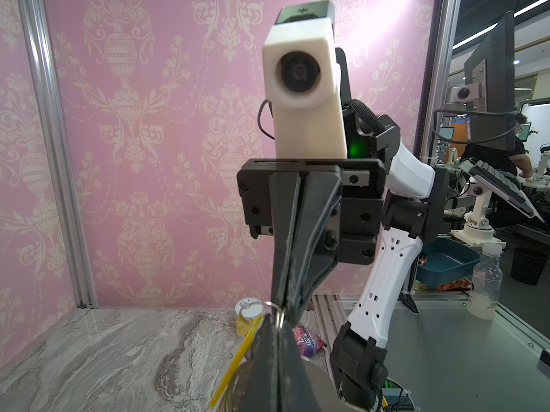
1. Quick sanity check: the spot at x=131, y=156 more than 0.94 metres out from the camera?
nope
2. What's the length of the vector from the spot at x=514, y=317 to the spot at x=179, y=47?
approx. 1.171 metres
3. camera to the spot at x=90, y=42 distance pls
approx. 0.591 metres
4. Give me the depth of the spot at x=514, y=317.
approx. 0.668 metres
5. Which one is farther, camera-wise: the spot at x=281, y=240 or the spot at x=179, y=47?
the spot at x=179, y=47
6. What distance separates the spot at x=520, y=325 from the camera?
approx. 0.635 metres
